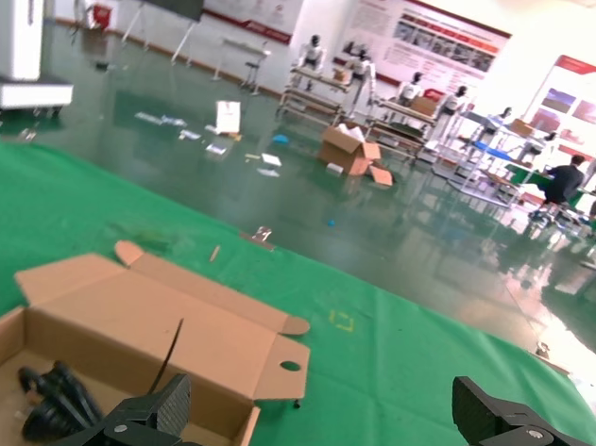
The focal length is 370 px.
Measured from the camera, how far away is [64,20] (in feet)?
18.981

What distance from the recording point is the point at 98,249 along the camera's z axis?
21.22 inches

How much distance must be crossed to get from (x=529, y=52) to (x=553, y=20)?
52.9cm

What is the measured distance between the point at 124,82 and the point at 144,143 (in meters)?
2.174

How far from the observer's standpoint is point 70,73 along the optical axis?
14.152ft

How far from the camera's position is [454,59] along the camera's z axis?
6.417 metres

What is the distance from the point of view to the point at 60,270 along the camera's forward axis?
1.408 ft

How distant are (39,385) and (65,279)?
0.129 m

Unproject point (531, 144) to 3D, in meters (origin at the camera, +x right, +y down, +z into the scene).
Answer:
(3.864, -1.299, 6.069)

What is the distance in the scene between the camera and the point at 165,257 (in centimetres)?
57.6

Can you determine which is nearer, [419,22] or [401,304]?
[401,304]

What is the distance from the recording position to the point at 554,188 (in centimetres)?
556.7

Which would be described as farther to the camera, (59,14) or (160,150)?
(59,14)

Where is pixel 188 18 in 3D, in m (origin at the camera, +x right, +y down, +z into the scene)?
(-2.012, -3.765, 6.784)

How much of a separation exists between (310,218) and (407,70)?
4874mm

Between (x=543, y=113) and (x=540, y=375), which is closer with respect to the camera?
(x=540, y=375)

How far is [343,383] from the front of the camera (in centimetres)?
46.9
